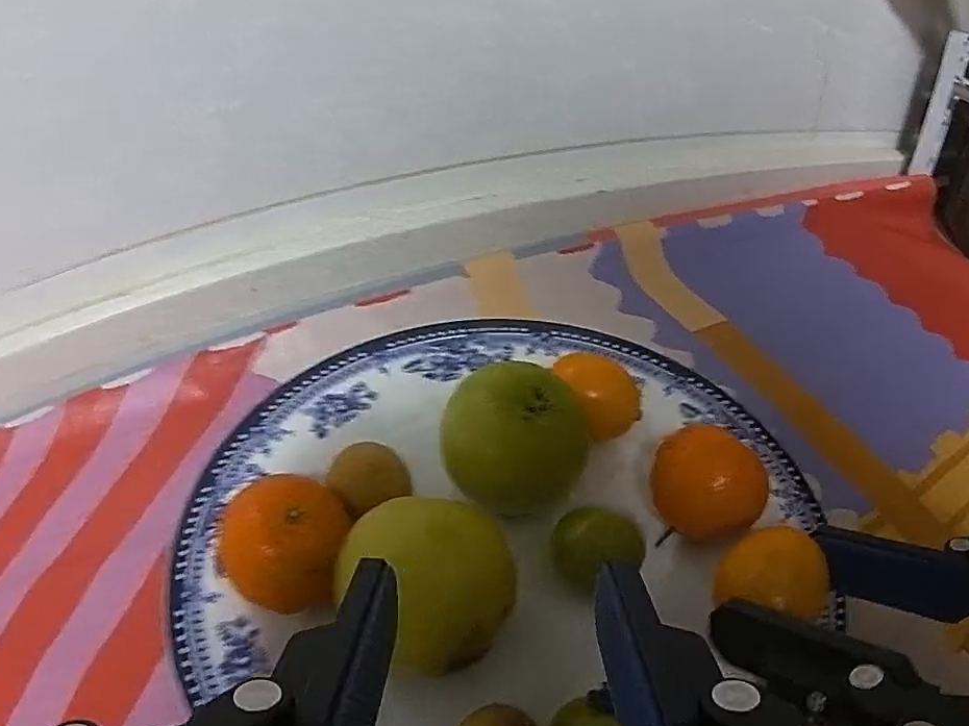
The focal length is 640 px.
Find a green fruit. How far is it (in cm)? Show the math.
Location: (448, 554)
Edge pixels: (372, 510), (490, 645)
Size in pixels = √((490 − 372)² + (645 − 510)²) = 179 px
Real size ≈ 4.6 cm
Depth = focal length × real size / size in pixels = 640 × 4.6 / 179 = 16.4 cm
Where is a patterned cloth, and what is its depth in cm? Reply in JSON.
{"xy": [842, 281], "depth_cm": 34.1}
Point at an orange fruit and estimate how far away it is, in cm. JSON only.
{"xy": [286, 522], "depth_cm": 17.0}
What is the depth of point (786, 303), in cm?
31.9
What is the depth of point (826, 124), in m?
0.379
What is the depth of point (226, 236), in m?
0.247
